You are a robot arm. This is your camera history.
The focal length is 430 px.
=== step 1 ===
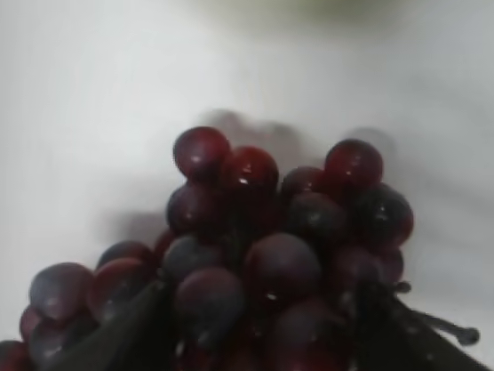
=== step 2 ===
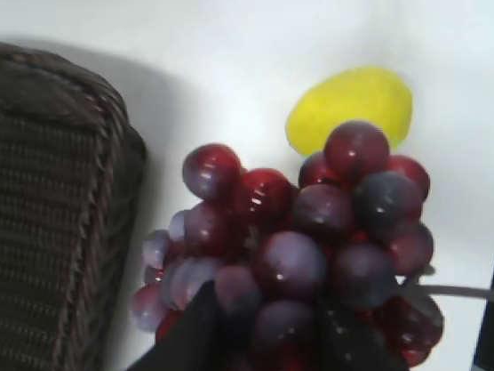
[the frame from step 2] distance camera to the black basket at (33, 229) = 38.5 cm
